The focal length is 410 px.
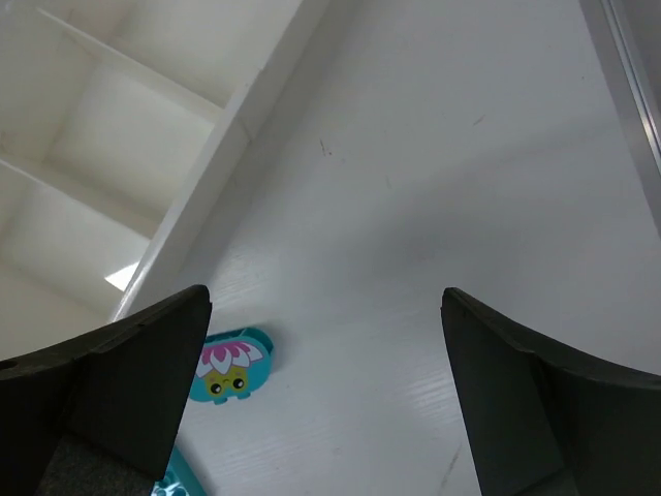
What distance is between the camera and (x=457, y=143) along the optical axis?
1.020ft

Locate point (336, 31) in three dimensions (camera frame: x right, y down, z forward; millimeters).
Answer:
(-3, -162, 305)

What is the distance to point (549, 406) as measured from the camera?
0.239 feet

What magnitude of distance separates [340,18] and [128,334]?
29.0cm

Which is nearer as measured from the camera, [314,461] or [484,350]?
[484,350]

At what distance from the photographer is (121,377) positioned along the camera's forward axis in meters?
0.091

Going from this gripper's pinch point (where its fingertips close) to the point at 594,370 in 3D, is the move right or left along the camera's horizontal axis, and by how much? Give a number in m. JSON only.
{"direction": "right", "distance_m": 0.053}

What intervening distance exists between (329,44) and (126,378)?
0.927ft

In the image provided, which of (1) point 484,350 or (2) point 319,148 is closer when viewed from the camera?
(1) point 484,350

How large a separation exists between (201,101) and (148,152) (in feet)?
0.185

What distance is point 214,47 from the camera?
295 mm

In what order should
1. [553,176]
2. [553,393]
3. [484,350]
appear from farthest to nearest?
1. [553,176]
2. [484,350]
3. [553,393]

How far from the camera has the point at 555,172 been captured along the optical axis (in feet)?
1.037

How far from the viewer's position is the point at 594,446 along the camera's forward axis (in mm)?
61

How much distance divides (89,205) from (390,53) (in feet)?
0.783

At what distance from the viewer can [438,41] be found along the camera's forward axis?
311 millimetres

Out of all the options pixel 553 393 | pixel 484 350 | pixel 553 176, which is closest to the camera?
pixel 553 393

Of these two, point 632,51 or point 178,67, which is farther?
point 632,51

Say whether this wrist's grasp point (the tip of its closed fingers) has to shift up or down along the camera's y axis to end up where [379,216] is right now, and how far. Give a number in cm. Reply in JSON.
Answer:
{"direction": "up", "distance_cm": 4.1}

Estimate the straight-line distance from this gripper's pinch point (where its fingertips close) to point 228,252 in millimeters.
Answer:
167

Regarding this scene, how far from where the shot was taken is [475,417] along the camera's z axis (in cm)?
11.3

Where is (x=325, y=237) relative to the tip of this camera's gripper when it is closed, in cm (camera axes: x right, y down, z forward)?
(-0.4, -2.5, 15.4)

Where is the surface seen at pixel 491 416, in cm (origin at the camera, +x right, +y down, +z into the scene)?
(3.8, 4.3, 10.1)

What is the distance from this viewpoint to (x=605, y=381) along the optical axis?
65mm

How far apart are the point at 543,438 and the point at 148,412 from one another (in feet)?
0.304

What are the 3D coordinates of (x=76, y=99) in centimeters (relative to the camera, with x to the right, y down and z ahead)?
(-18.7, -10.4, 28.6)

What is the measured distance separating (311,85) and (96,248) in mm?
197
